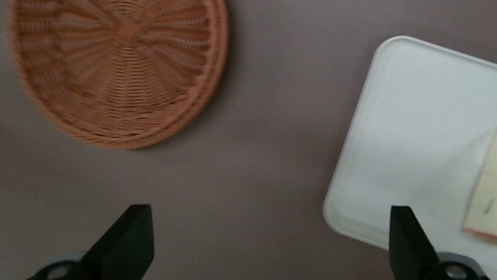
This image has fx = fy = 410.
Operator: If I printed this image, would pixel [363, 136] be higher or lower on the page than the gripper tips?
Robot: In the image, pixel [363, 136] appears higher than the gripper tips.
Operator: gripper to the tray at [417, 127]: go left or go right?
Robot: Right for the tray at [417, 127].
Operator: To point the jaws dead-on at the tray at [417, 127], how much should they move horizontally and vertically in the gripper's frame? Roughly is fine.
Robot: Go 16 centimetres right and 7 centimetres down.
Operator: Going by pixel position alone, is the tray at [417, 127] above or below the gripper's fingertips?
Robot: The tray at [417, 127] appears above the gripper's fingertips in the image.
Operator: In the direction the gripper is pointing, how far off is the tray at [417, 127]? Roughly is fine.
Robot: About 34 centimetres.
